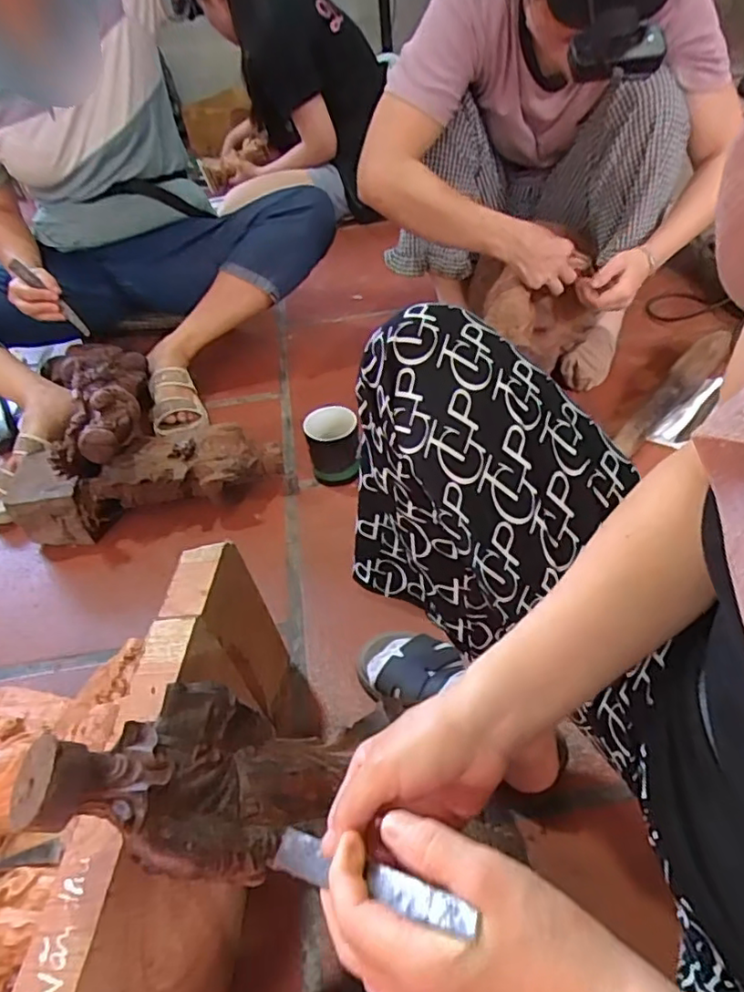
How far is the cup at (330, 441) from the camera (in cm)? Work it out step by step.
Edges: (330, 405), (330, 486)
True size across the view ≈ 12.3 cm
Size in pixels = 486 - 405 = 81 px
Focal length ≈ 600 px
Depth = focal length · true size / size in pixels = 600 · 12.3 / 81 = 91.1 cm
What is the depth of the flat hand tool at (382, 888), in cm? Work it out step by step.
Edges: (276, 847), (479, 930)
True size across the view ≈ 11.2 cm
Size in pixels = √((479 - 276)² + (930 - 847)²) = 219 px
Depth = focal length · true size / size in pixels = 600 · 11.2 / 219 = 30.7 cm
